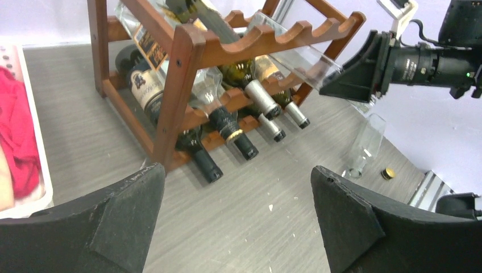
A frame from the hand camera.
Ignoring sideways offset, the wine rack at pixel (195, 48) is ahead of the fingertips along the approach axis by 0.127 meters.
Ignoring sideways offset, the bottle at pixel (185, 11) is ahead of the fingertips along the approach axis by 0.357 meters.
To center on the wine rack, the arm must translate left.
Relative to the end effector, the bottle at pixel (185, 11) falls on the left.
